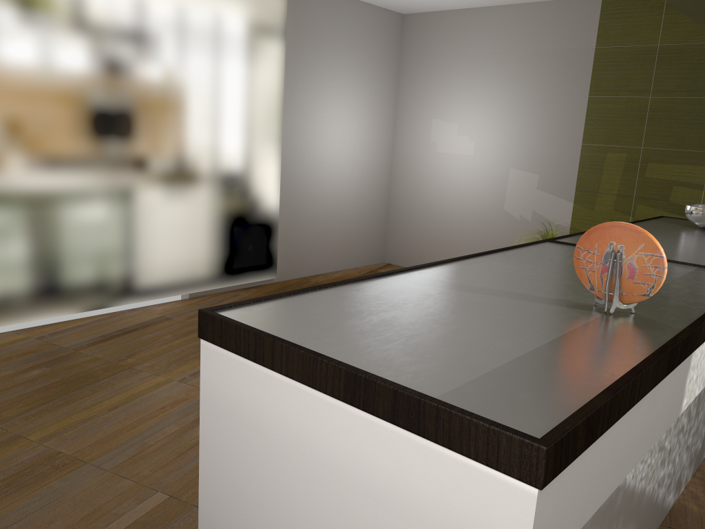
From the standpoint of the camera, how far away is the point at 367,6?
6.17 metres

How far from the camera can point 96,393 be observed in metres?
3.30

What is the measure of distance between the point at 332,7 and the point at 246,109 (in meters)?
1.43

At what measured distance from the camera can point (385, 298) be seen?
127 cm

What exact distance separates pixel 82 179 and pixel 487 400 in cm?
415

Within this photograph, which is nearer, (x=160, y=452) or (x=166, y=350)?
(x=160, y=452)

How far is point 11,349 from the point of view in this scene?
3.83 m

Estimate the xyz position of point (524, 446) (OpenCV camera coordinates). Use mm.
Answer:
(197, 208, 698)

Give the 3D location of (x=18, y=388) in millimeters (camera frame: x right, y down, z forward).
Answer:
(-1800, 671, 3295)

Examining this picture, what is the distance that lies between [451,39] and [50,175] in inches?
162

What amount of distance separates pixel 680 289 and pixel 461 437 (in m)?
1.06

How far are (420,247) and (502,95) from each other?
1.84m

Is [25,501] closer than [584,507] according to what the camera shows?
No

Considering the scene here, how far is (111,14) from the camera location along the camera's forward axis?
4.24m

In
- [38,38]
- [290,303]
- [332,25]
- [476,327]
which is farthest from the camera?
[332,25]

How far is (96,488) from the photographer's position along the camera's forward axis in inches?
96.7

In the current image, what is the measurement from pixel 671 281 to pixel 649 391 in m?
0.76

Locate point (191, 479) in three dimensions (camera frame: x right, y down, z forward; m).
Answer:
(-0.68, 0.90, 2.56)

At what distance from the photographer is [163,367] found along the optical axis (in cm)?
371

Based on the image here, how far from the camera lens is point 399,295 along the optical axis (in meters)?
1.31

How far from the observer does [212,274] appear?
531 centimetres

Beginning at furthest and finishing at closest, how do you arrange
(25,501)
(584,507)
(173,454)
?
(173,454), (25,501), (584,507)

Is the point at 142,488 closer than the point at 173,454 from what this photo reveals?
Yes
